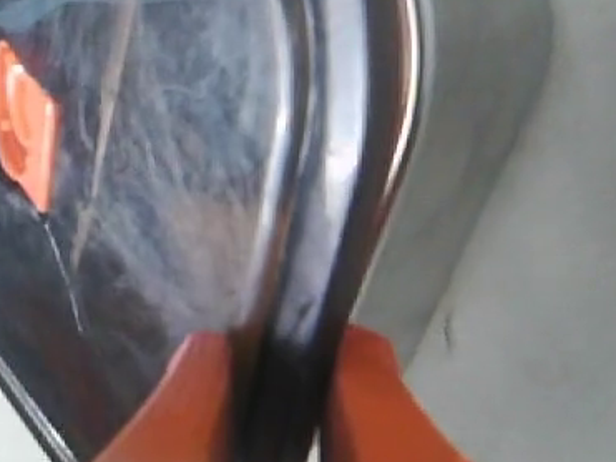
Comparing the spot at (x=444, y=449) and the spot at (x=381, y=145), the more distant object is the spot at (x=381, y=145).
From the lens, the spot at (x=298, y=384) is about 11 cm away.
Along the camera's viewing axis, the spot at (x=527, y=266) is 18 cm out.
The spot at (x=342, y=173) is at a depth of 11 cm.
